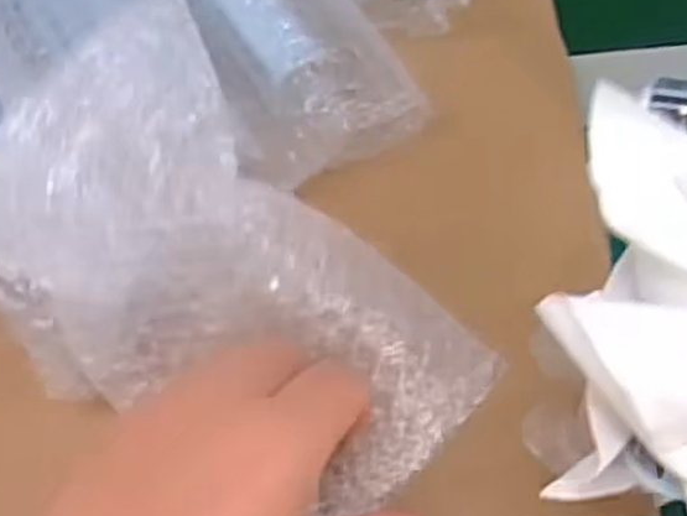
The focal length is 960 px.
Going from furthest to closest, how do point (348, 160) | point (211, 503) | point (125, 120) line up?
point (348, 160)
point (125, 120)
point (211, 503)

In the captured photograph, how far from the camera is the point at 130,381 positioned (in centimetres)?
36.2

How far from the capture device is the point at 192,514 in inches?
11.03

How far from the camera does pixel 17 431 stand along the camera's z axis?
38.2cm

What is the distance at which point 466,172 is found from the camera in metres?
0.441

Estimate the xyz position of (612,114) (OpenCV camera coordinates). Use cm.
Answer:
(6.7, -3.6, 23.4)

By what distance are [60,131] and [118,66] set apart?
0.029 metres

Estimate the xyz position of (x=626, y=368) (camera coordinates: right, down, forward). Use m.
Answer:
(0.069, 0.027, 0.230)

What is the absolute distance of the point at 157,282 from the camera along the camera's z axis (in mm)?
350

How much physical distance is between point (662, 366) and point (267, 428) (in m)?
0.119

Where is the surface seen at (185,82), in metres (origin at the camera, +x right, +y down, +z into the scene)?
(-0.056, -0.062, 0.342)

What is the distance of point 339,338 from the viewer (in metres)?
0.358

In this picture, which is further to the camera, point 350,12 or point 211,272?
point 350,12

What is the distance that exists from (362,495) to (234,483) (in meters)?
0.087

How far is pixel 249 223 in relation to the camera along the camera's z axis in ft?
1.113

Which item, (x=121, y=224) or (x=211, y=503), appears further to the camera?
(x=121, y=224)

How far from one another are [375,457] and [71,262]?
0.422 ft

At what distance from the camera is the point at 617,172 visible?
238 millimetres

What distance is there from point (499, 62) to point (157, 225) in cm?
19.2

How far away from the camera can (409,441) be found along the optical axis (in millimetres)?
361

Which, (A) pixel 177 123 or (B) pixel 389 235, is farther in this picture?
(B) pixel 389 235

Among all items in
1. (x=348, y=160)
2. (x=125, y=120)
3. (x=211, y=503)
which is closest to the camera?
(x=211, y=503)

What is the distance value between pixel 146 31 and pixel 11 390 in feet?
0.498
